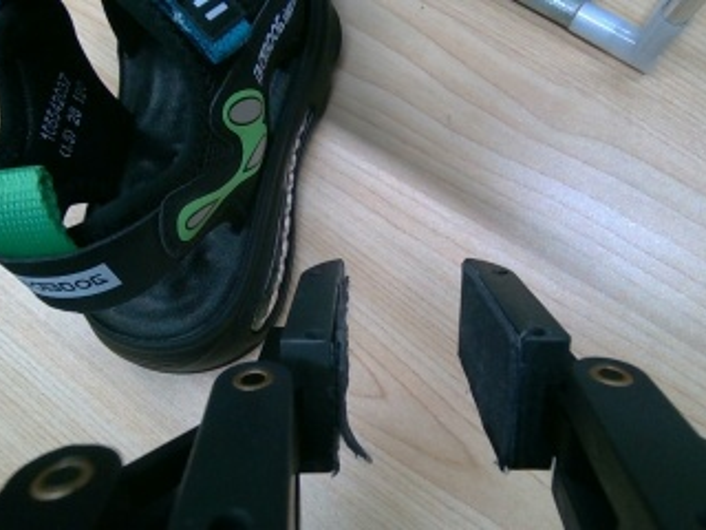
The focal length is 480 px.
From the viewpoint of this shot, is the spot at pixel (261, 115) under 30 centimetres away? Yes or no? Yes
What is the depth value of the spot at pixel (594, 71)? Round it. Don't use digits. Nineteen centimetres
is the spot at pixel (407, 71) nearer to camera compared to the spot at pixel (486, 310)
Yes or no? No
